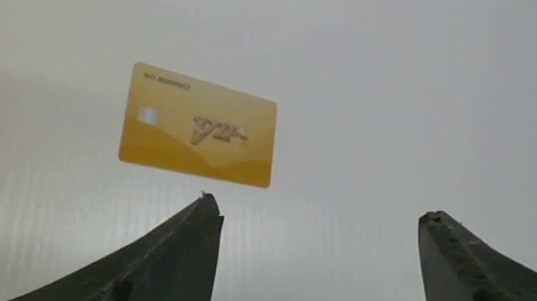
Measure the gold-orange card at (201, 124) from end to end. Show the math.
Real span ≈ 8.3 cm
Opposite edges: (125, 111), (273, 138)
Span in pixels = √((273 − 125)² + (138 − 111)²) = 150 px
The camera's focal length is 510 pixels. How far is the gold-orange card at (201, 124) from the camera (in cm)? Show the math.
Distance = focal length × real span / span in pixels = 510 × 8.3 / 150 = 28.2 cm
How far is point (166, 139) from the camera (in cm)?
26.5
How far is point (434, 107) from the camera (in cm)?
39.8
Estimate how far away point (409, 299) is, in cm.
34.8
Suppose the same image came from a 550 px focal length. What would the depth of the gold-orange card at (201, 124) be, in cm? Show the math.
Distance = focal length × real span / span in pixels = 550 × 8.3 / 150 = 30.4 cm
